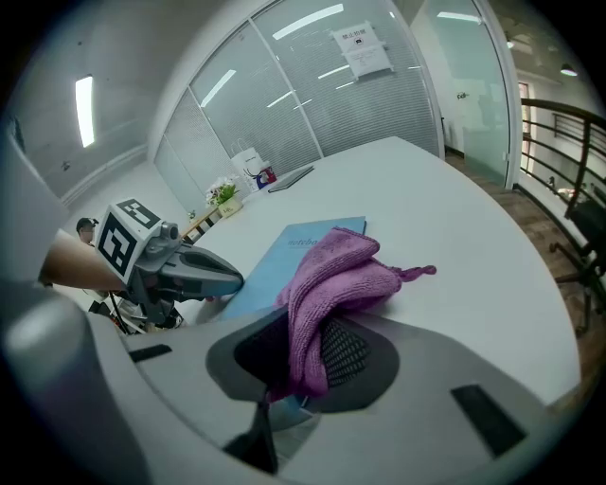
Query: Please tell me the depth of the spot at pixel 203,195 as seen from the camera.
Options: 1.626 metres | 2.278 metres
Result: 2.278 metres
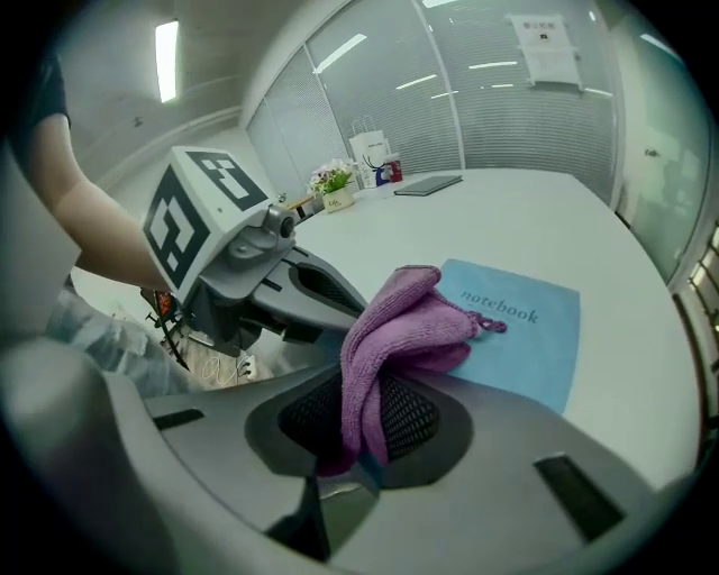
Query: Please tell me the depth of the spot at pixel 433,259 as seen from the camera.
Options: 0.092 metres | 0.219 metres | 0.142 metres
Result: 0.219 metres
